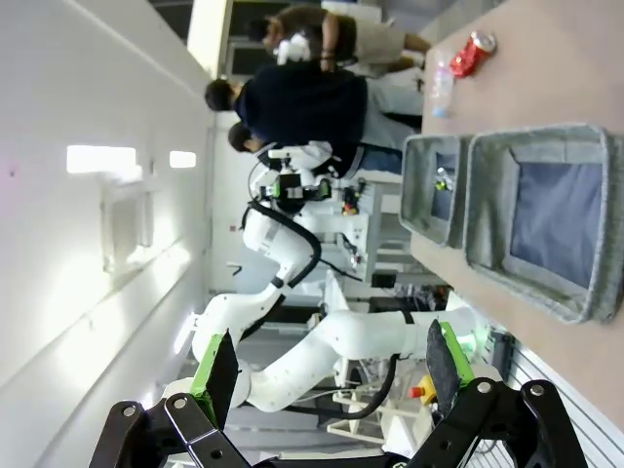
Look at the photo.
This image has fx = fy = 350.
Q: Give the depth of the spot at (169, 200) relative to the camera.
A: 13.0 feet
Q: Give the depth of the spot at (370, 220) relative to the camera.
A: 6.6 feet
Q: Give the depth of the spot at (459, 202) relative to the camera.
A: 2.0 feet
